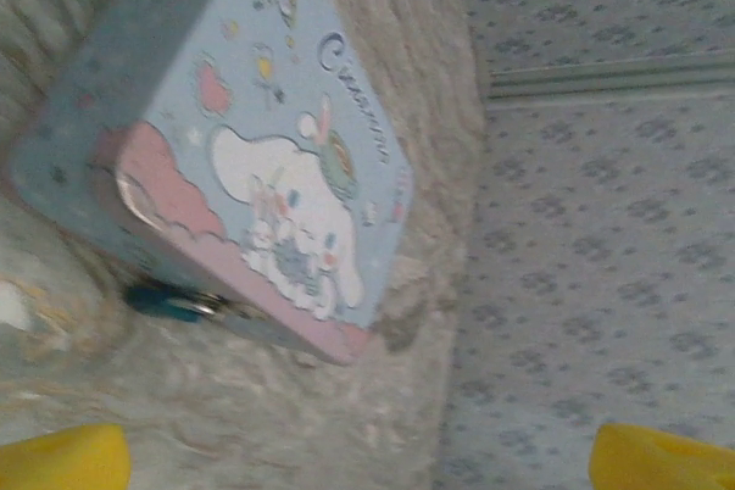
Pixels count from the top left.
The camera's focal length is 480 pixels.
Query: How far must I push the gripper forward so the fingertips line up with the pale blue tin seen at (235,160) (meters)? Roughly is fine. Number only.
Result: 0.10
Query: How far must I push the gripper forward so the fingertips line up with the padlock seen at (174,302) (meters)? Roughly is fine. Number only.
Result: 0.11
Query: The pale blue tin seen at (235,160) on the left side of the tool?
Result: Yes
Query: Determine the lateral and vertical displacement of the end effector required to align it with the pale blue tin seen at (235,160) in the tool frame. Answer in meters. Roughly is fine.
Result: 0.04 left and 0.03 up
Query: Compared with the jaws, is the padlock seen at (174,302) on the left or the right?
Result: left
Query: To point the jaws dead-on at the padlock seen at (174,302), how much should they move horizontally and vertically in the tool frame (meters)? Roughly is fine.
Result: 0.08 left and 0.03 down
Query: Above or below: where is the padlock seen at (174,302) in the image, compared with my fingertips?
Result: Above
